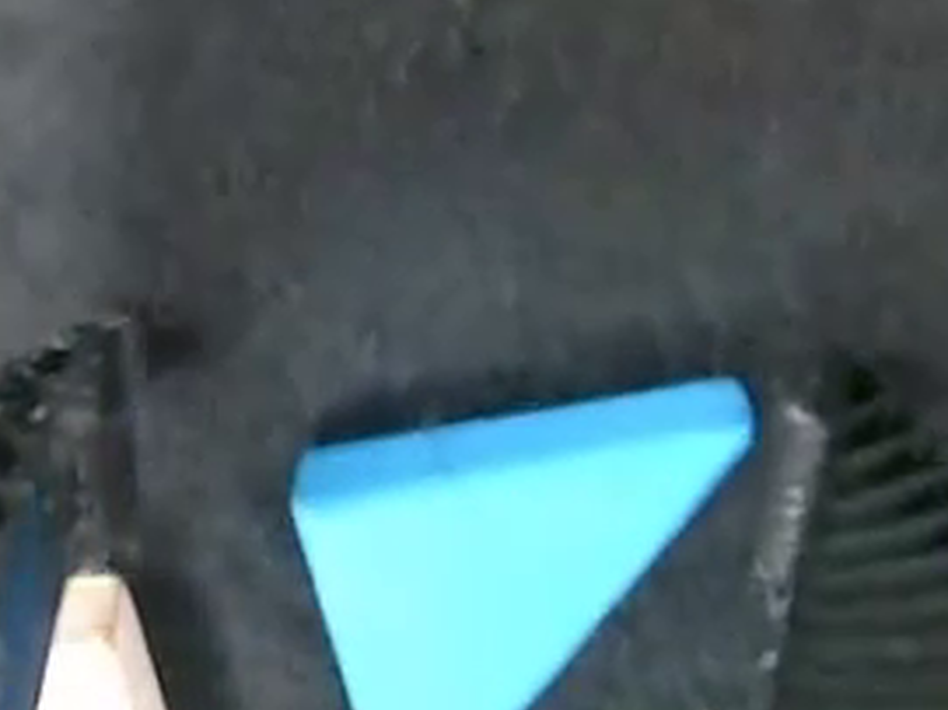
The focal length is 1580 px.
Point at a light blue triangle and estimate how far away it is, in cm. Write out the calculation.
Pixel: (474, 547)
Edge pixels: (373, 442), (589, 630)
Size in pixels = √((589 - 373)² + (630 - 442)²) = 286 px
Real size ≈ 2.2 cm
Distance = focal length × real size / size in pixels = 1580 × 2.2 / 286 = 12.2 cm
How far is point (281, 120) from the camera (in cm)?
11.6
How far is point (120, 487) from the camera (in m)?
0.126
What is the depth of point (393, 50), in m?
0.113
